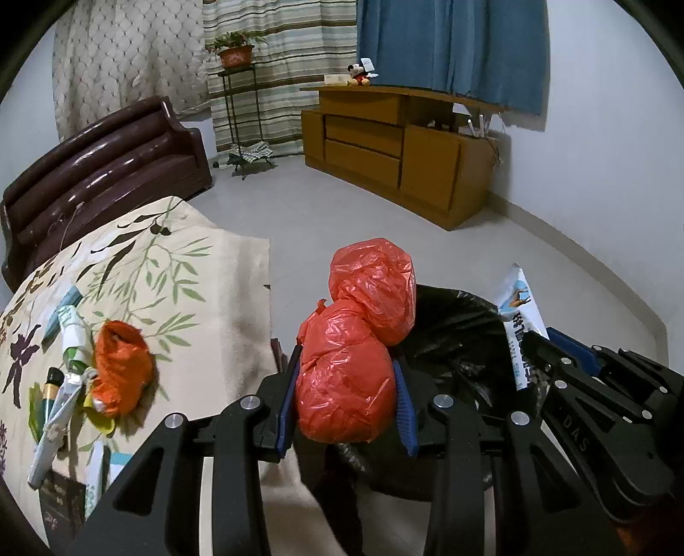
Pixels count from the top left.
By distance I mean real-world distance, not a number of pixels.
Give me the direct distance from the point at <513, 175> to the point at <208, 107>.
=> I get 2.61 m.
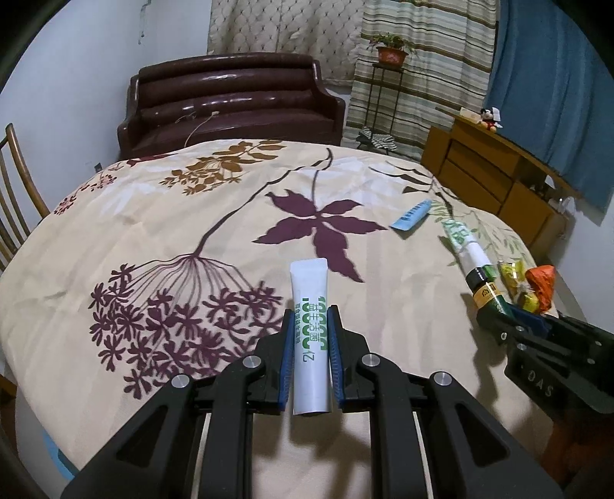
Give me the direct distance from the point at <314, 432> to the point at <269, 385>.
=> I get 0.06 m.
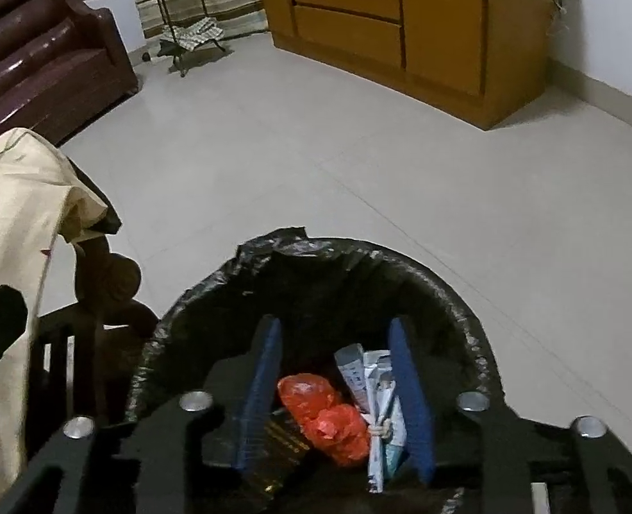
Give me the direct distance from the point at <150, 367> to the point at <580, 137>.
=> I get 1.38 m.
